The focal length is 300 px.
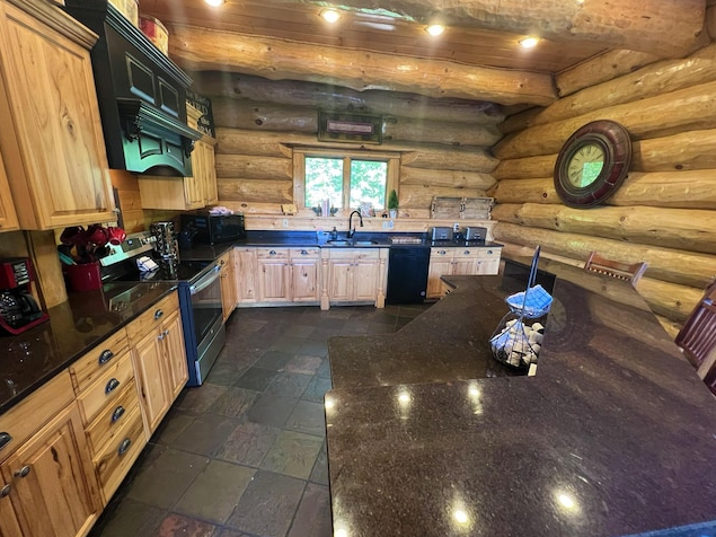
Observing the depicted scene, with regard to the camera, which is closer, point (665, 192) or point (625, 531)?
point (625, 531)

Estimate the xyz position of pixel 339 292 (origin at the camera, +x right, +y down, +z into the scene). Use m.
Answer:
(-0.24, 0.32, 3.97)

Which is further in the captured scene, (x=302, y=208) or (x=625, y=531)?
(x=302, y=208)

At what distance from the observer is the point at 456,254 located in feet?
13.6

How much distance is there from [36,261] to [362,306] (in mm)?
3161

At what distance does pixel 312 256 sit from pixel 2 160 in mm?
2733

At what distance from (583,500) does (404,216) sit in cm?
407

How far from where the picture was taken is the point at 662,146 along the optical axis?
8.38 ft

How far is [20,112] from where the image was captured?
1209mm

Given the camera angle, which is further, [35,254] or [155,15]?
[155,15]

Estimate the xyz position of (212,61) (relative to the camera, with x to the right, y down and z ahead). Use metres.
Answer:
(-1.37, -1.95, 2.81)

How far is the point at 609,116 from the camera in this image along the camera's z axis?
294cm

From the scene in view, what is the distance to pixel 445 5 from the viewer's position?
1962 millimetres

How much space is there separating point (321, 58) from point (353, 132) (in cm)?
110

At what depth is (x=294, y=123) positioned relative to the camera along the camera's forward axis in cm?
385

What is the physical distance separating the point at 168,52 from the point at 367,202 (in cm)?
268

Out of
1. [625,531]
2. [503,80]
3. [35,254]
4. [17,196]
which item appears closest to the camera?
[625,531]

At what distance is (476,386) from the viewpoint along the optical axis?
904mm

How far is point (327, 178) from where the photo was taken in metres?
4.25

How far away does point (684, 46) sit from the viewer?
2.29 metres

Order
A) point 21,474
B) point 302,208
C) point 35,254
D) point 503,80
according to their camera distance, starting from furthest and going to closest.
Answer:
point 302,208 > point 503,80 > point 35,254 > point 21,474

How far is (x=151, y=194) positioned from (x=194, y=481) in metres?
2.31

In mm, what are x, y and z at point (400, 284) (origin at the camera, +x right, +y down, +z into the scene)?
(586, 224, 4079)
